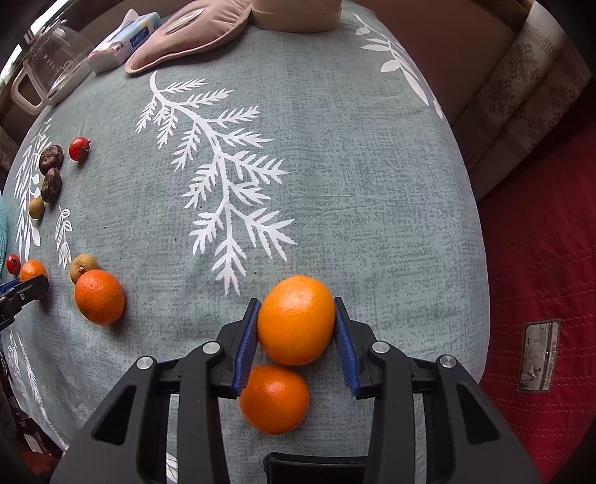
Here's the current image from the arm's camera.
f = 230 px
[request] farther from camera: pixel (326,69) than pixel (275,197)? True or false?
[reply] true
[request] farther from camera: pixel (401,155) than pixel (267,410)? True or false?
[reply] true
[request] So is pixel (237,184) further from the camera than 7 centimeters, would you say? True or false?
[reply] true
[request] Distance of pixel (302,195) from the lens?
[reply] 14.1 centimeters
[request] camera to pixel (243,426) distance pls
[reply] 10.8 centimeters
